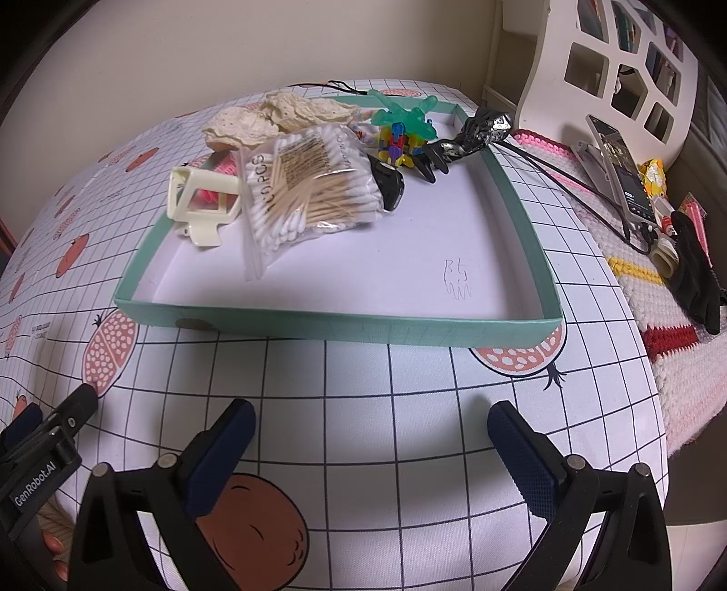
(1) How much more distant from the viewpoint is the surface at (540, 176) than the surface at (493, 231)?
Solution: 5.2 cm.
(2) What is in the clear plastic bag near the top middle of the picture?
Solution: It holds a bunch of cotton swabs with white tips and light brown sticks.
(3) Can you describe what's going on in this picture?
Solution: A robot's black gripper fingers reach over a table covered with a white cloth that has a black grid and reddish fruit-like prints. On the table is a shallow tray with small items gathered toward its back, including a bag of cotton swabs and a cream hair clip. To the right are a knitted striped cloth, a phone and a white rack-like piece with openings.
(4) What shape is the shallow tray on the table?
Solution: It is rectangular, with low sides.
(5) What's the depth to the point @ (473, 137)?
Solution: 16.0 cm.
